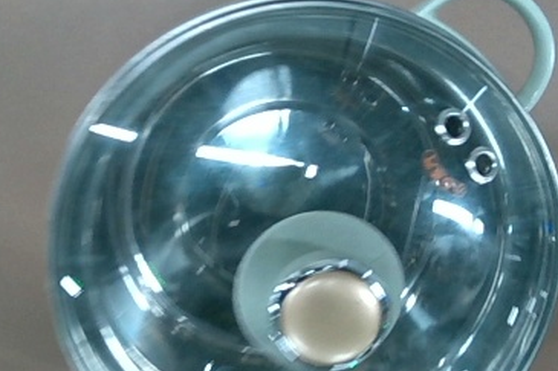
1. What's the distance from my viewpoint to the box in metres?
I can't find the box in this picture.
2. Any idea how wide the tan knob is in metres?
I'd estimate 0.036 m.
